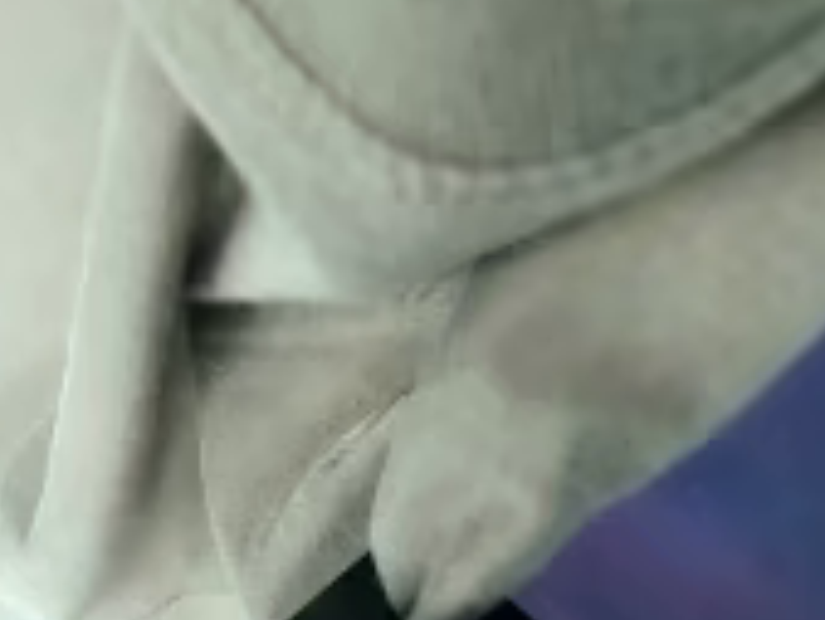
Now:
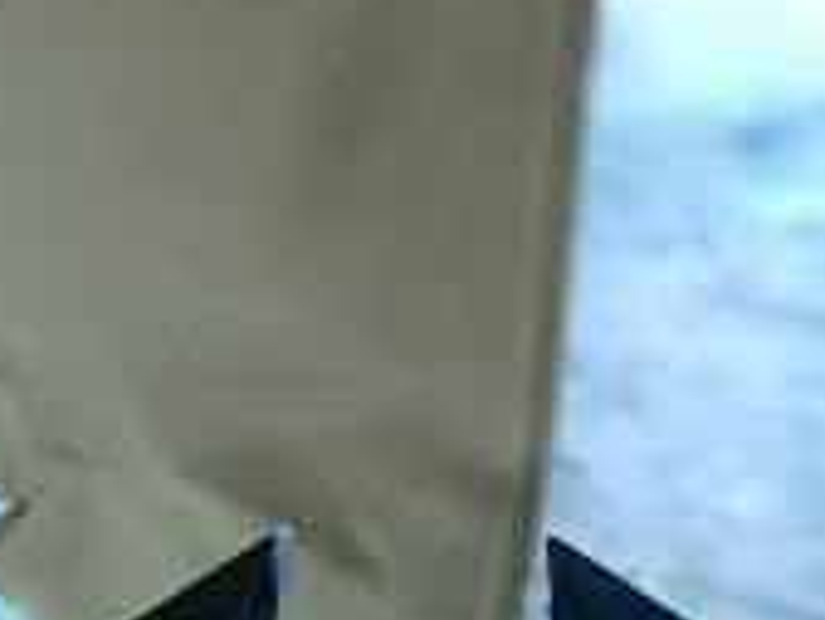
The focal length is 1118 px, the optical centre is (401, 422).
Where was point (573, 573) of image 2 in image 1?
on the gripper
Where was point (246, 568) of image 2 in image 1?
on the gripper
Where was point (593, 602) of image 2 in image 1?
on the gripper
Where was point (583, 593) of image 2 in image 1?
on the gripper
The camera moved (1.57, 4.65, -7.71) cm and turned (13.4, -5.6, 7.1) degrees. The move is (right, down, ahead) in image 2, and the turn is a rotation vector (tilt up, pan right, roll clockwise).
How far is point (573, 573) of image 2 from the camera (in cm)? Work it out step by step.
Match in image 1: it moves with the camera, so can't triangulate
Depth: about 18.3 cm
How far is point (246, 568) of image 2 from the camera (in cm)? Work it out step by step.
Match in image 1: it moves with the camera, so can't triangulate
Depth: about 18.0 cm
